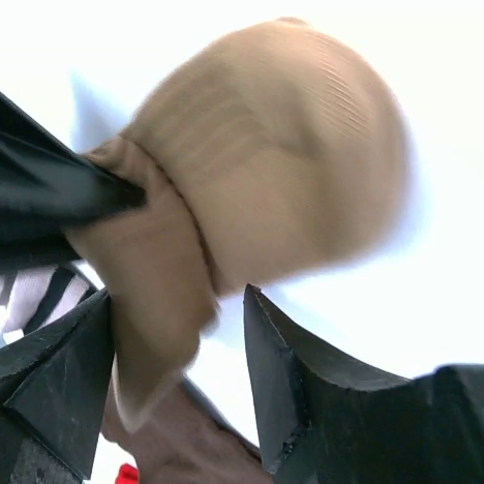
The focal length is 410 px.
Moving the red sock near 128,475 toward the tan sock near 266,149: up or down, as seen in the picture?
up
Picture the gripper moving 5 cm forward the way it points: would its fingertips end up past the tan sock near 266,149? Reply YES or NO.
YES
Left or right: which way does the tan sock near 266,149 travel to reach the red sock near 128,475 in this shot?
left
Is the red sock near 128,475 supposed to come closer to the camera or go farther from the camera to get to the tan sock near 266,149?
closer
